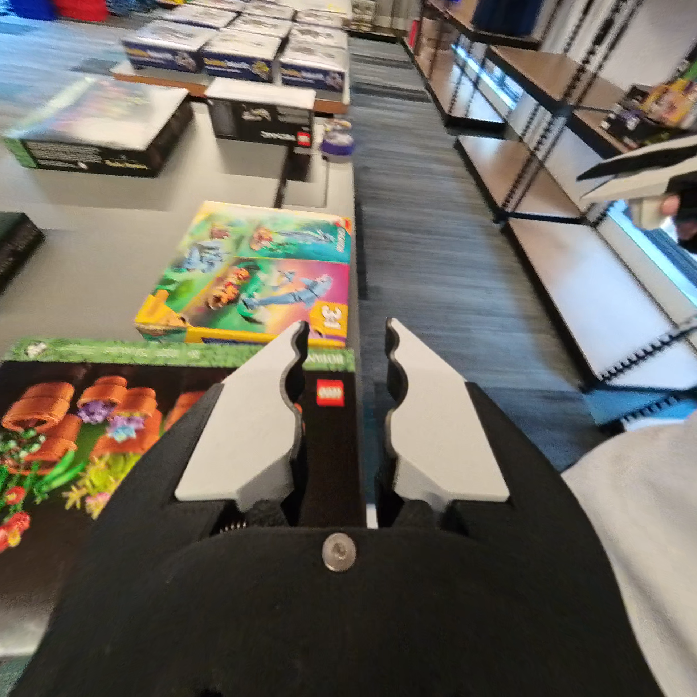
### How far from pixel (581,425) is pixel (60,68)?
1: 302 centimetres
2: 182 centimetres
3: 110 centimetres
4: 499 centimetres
4

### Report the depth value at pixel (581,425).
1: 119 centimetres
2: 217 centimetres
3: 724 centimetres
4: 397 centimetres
1

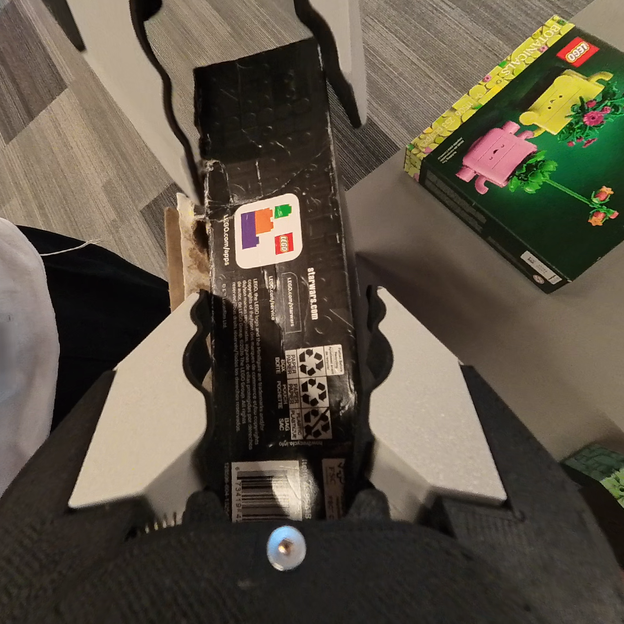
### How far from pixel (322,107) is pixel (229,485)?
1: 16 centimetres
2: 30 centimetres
1

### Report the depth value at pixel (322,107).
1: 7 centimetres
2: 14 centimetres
2

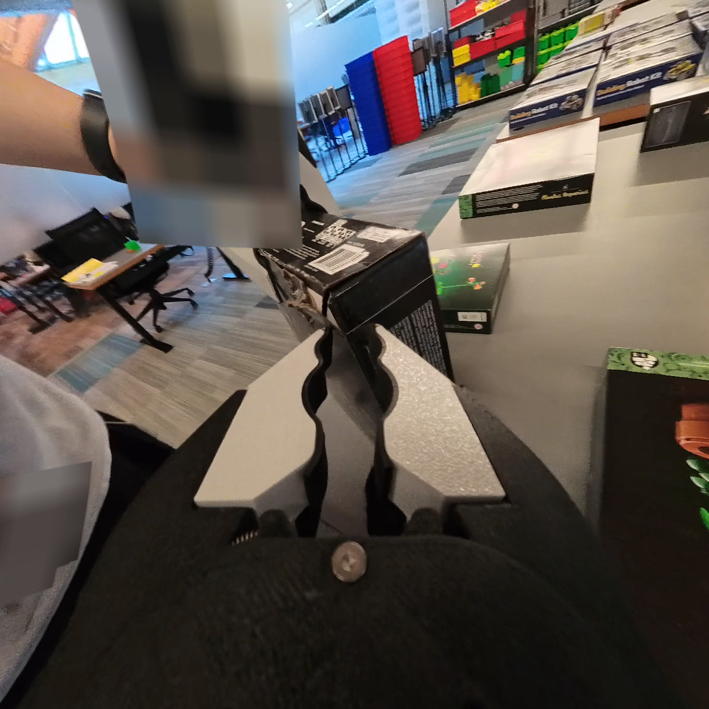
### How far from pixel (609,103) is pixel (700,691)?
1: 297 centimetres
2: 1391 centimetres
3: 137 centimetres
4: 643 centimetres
3

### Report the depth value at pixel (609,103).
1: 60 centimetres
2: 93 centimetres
2

